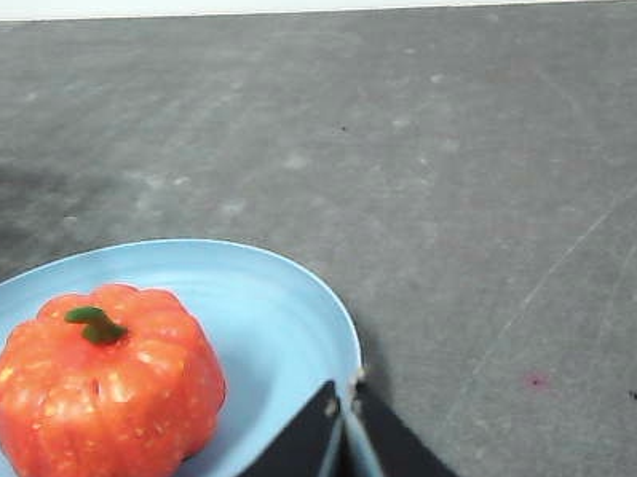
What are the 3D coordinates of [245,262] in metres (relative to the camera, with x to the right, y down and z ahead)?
(-0.035, 0.012, 0.346)

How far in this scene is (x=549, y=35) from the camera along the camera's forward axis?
0.621 metres

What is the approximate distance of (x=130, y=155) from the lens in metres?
0.507

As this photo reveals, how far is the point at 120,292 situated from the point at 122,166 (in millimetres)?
239

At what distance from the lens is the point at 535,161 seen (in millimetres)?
437

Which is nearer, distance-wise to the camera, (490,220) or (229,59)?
(490,220)

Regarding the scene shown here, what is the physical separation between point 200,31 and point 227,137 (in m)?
0.267

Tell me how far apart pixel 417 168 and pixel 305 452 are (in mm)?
364

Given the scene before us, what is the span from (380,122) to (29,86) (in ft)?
1.083

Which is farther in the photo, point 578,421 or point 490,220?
point 490,220

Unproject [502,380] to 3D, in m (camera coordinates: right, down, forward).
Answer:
(0.075, 0.058, 0.290)

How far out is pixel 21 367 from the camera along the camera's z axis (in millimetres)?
242

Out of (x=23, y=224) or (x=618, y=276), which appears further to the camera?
(x=23, y=224)

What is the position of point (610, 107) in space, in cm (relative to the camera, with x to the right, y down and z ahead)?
(19.9, -8.9, 48.7)

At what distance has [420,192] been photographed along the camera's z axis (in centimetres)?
42.3

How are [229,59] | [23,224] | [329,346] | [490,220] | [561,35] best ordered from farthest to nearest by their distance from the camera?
[229,59] → [561,35] → [23,224] → [490,220] → [329,346]

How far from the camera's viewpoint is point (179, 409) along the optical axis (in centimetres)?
24.4

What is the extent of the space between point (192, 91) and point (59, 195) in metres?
0.173

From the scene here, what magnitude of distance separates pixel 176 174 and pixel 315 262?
0.479 ft

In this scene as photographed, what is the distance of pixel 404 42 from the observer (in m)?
0.645

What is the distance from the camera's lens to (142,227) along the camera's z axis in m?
0.425

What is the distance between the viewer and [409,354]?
0.309 m

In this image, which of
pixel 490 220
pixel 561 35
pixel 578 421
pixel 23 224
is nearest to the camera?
pixel 578 421
